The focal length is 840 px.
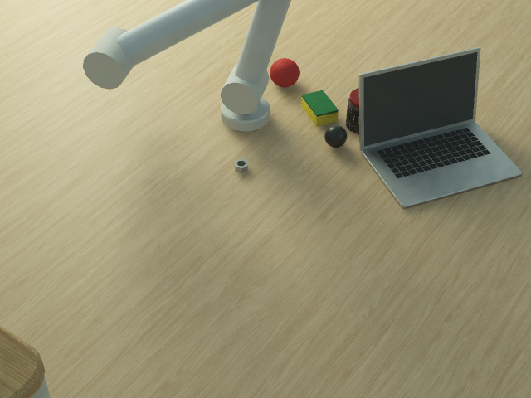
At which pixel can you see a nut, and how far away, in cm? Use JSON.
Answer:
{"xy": [241, 166], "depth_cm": 203.6}

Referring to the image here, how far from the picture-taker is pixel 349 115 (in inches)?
84.04

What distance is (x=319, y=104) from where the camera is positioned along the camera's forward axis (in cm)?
218.6

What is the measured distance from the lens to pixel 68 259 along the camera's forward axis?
1829mm

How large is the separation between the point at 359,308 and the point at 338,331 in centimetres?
7.6

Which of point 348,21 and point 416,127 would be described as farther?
point 348,21

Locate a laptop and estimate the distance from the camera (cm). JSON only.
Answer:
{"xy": [428, 130], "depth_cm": 214.3}

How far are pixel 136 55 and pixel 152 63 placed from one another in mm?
506

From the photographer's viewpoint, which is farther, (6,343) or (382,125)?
(382,125)

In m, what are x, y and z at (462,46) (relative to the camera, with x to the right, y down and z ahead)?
(0.581, -0.449, 2.466)

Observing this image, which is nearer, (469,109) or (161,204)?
(161,204)

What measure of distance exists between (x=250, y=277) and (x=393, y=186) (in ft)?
1.44

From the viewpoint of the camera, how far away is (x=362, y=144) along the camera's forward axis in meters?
2.09

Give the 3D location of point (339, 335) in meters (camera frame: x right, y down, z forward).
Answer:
(0.150, 0.275, 1.686)

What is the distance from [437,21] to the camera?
257.0cm

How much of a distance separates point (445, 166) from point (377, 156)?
0.17 meters

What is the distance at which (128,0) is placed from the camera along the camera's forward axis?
8.658 feet

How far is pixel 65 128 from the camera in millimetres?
2161

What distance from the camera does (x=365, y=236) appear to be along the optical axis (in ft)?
6.20
